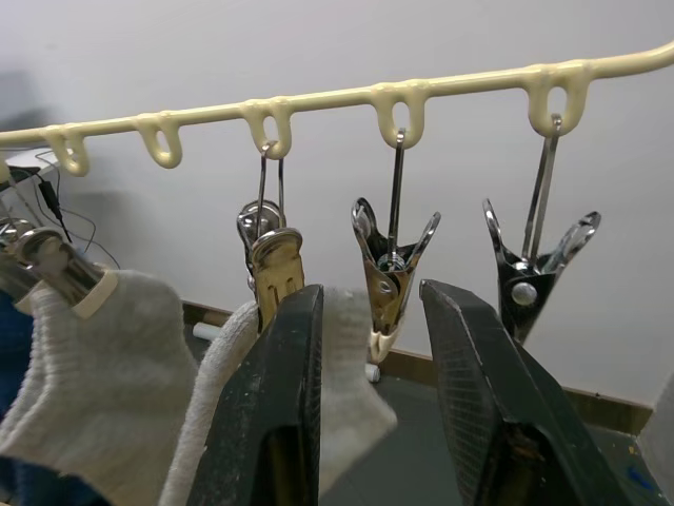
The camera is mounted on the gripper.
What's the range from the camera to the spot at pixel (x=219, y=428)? 62 millimeters or so.
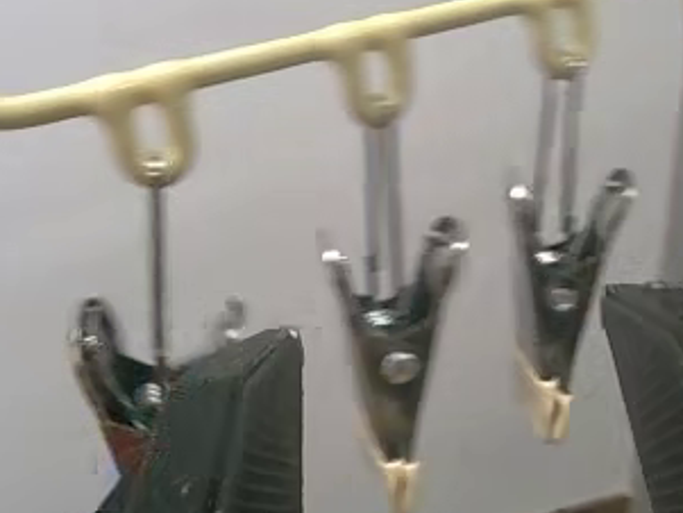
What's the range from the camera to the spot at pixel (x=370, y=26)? 163 millimeters or so.
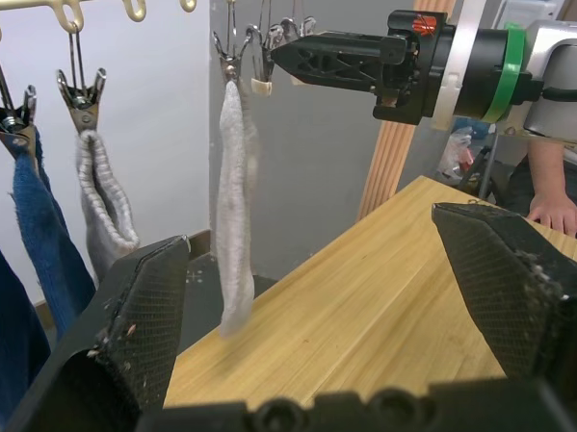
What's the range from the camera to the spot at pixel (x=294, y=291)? 380 millimeters or so.
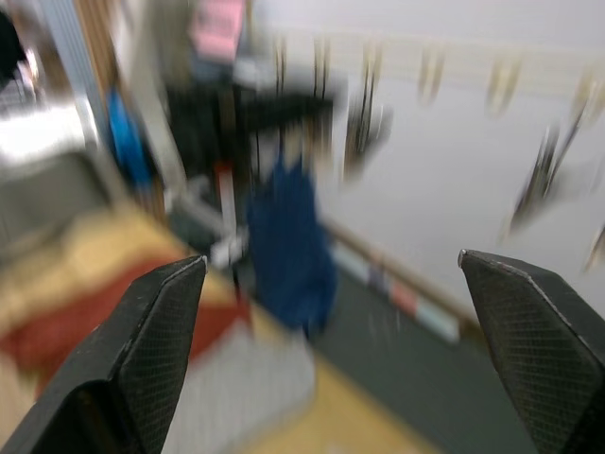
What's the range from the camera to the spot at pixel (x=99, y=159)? 165 millimeters or so.
